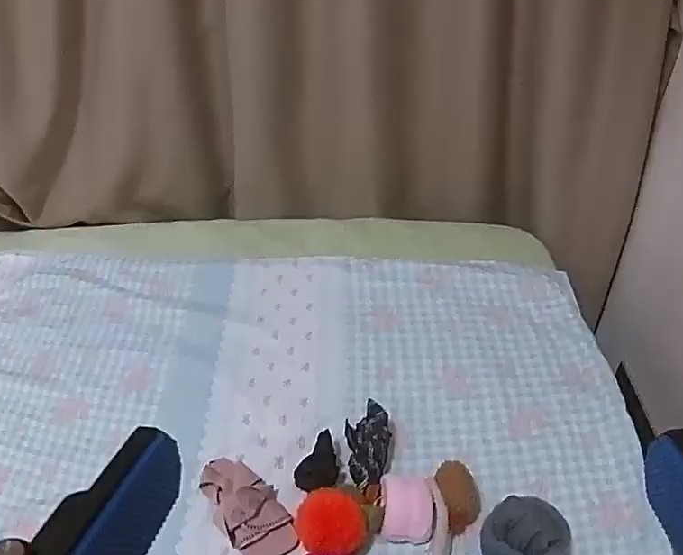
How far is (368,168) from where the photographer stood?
1.015m

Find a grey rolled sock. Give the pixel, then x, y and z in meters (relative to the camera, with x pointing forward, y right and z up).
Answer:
[527, 539], at (0.471, 0.174, -0.256)

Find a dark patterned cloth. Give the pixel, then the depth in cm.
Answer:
[369,440], 61.0 cm

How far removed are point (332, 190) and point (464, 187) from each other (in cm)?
25.8

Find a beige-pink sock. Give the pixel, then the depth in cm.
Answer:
(246, 510), 57.3 cm

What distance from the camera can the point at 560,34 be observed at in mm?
775

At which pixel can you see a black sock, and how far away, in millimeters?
(318,462), 597 millimeters

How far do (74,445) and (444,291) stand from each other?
591 mm

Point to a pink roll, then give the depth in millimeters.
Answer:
(408, 507), 540 millimeters

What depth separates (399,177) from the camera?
1.058 m

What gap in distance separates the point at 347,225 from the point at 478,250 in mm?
244

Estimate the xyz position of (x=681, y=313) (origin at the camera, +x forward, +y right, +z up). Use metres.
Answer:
(0.721, 0.512, -0.057)

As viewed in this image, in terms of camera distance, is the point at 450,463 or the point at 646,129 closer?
the point at 450,463

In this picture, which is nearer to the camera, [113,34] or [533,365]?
[533,365]

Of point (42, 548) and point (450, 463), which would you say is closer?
point (42, 548)

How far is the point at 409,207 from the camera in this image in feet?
3.579

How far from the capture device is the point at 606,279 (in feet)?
3.188

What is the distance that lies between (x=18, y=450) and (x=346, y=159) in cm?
74.6

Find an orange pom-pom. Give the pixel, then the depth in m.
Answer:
(332, 521), 0.522 m

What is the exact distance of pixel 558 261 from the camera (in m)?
1.003

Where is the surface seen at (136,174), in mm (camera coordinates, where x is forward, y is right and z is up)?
(1020, -406, 199)

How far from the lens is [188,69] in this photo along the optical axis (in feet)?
3.115

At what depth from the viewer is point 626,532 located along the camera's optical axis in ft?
1.672
